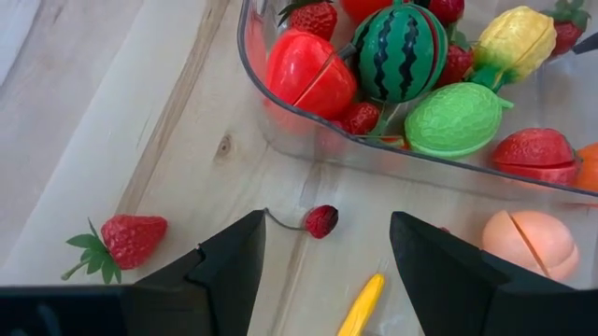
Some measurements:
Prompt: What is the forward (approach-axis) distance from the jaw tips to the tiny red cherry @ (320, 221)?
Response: approx. 0.075 meters

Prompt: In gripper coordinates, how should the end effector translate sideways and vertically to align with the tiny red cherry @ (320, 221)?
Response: 0.002 meters right / 0.042 meters down

